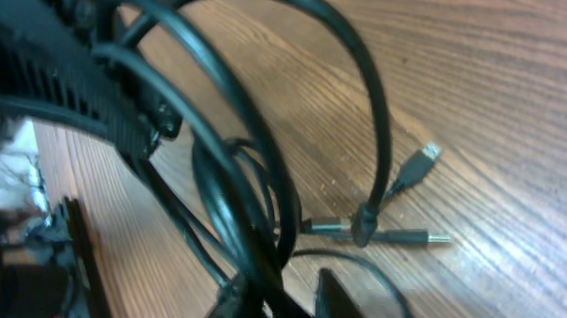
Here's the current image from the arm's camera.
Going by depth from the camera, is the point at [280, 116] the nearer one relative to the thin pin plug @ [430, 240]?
no
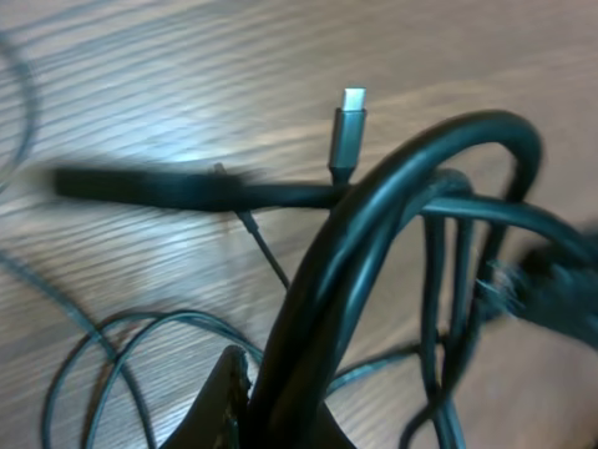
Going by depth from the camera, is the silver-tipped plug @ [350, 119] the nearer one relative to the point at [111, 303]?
yes
